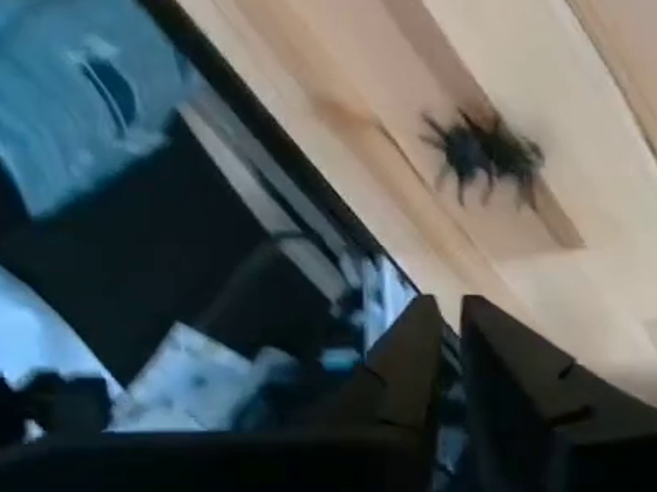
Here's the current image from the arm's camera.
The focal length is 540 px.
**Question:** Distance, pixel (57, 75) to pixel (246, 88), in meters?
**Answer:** A straight line from pixel (57, 75) to pixel (246, 88) would be 0.390 meters long.

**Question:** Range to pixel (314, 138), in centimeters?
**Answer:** Seen from the camera, pixel (314, 138) lies at a depth of 22.0 centimeters.

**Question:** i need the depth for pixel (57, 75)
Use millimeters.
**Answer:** In this image, the depth of pixel (57, 75) is roughly 534 millimeters.

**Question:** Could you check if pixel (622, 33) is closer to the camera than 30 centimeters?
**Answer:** Yes

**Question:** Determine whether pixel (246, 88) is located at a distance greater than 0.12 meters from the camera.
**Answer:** Yes

